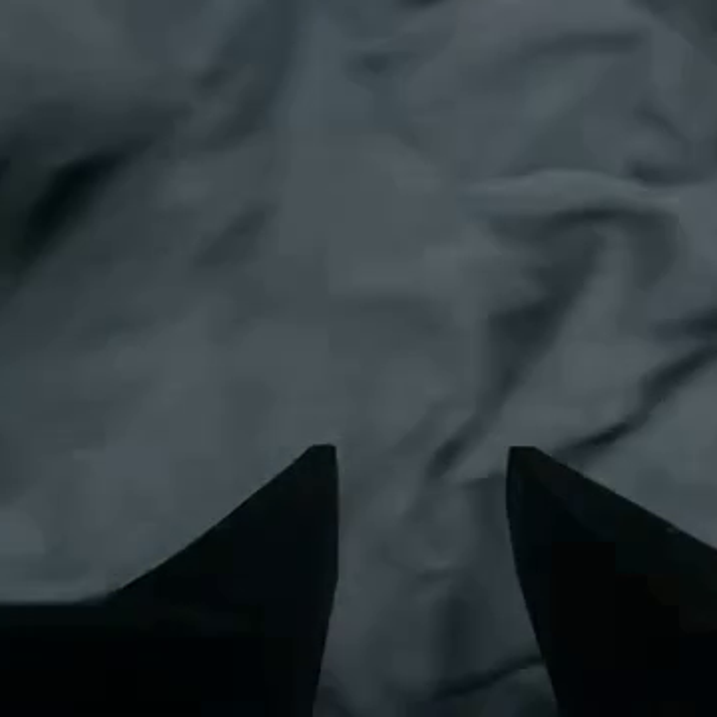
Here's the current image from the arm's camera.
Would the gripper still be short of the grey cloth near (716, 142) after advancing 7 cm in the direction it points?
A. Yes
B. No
A. Yes
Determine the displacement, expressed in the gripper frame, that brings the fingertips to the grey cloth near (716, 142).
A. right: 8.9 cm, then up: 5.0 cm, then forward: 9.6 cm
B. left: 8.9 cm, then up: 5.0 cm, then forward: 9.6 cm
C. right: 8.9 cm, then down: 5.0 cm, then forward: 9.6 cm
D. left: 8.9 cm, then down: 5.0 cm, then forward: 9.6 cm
A. right: 8.9 cm, then up: 5.0 cm, then forward: 9.6 cm
